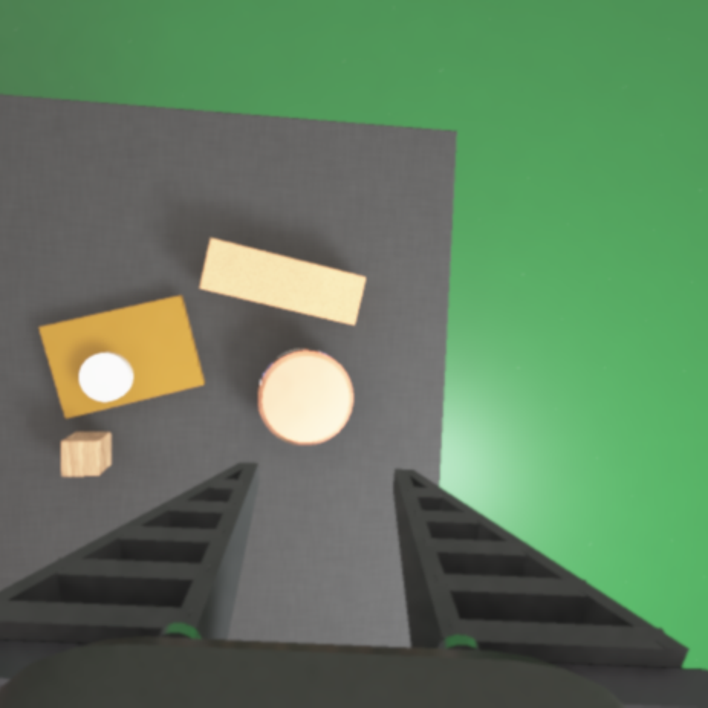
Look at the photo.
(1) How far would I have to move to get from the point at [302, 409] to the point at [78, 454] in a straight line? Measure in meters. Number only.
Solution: 0.19
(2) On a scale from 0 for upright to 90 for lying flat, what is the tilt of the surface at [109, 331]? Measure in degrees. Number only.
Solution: 90
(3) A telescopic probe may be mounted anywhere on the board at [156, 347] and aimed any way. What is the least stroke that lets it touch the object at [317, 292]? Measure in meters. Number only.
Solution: 0.02
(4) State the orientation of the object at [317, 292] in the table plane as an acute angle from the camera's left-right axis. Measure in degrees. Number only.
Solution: 14
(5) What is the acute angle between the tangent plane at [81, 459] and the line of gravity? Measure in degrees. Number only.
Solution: 90
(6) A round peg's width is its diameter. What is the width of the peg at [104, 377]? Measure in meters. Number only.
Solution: 0.04
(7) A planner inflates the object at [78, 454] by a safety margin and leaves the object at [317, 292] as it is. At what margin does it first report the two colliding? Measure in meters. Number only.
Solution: 0.16
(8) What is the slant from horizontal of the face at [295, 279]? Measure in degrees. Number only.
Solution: 0
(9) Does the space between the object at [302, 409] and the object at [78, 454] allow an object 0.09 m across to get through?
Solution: yes
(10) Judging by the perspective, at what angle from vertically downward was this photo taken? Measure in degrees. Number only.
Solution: 11
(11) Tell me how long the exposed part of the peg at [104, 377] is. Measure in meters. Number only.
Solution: 0.01
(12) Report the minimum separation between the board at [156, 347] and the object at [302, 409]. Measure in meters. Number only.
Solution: 0.05
